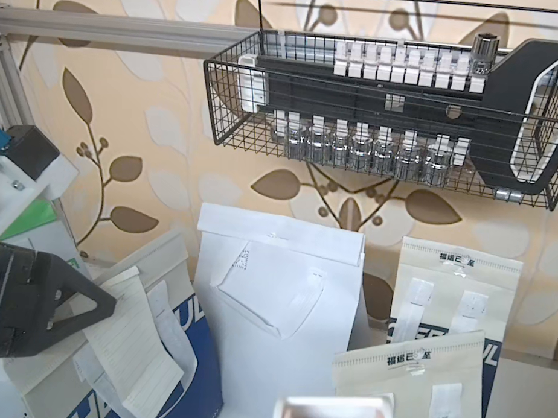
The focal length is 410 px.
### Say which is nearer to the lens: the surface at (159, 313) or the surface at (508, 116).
The surface at (508, 116) is nearer.

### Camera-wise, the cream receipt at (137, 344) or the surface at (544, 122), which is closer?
The closer one is the surface at (544, 122).

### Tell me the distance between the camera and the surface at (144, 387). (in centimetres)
About 42.7 cm.

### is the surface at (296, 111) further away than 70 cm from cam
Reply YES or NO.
NO

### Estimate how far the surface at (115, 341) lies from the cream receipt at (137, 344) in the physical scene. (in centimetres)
It comes to 2.9 cm.

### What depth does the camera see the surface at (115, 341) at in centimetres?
The camera is 40.7 cm from the surface at (115, 341).

